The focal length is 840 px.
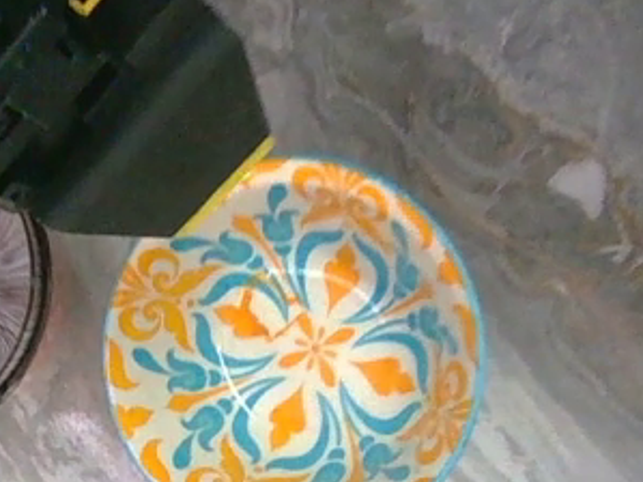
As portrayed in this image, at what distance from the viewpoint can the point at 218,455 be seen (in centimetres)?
28.0

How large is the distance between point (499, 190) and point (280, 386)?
10.9 cm

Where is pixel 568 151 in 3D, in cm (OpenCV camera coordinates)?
(8.8, -3.1, 32.0)

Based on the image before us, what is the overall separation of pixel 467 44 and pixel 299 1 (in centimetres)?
6.8

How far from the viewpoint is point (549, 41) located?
0.326 meters

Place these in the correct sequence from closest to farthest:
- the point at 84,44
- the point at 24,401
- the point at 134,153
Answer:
the point at 84,44 → the point at 134,153 → the point at 24,401

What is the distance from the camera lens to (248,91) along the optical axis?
0.632 feet

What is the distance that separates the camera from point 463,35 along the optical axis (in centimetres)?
33.2

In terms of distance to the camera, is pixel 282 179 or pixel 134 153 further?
pixel 282 179

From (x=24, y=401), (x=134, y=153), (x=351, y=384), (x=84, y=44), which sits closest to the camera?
(x=84, y=44)

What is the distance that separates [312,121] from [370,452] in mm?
134

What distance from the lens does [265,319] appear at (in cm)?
30.3

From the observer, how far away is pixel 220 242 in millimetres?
287

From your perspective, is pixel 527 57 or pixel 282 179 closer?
pixel 282 179

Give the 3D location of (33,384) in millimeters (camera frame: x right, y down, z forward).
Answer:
(-126, 62, 351)

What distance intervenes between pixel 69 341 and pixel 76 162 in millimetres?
186

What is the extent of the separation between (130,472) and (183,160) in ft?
0.623

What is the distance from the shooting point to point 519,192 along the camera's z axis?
0.322 m

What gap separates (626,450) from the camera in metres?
0.303

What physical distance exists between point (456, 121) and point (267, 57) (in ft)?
0.262

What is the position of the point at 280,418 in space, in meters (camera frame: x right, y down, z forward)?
(-0.015, 0.063, 0.296)

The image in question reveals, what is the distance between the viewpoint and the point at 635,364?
0.306m

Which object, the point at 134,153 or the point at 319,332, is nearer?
the point at 134,153
